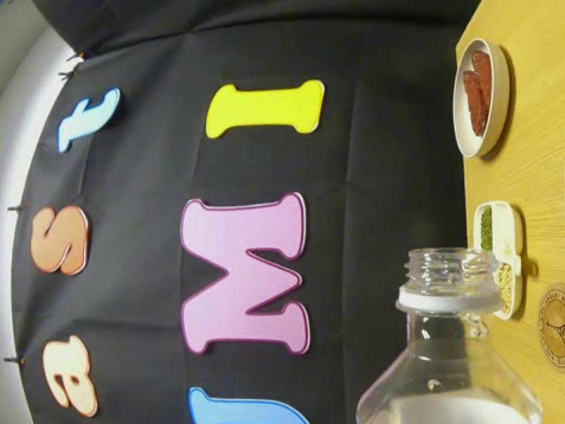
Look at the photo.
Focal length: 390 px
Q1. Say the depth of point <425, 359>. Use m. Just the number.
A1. 0.100

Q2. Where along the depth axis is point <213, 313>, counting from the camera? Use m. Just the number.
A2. 0.796

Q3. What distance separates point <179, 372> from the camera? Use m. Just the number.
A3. 0.783

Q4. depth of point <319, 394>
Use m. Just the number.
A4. 0.691

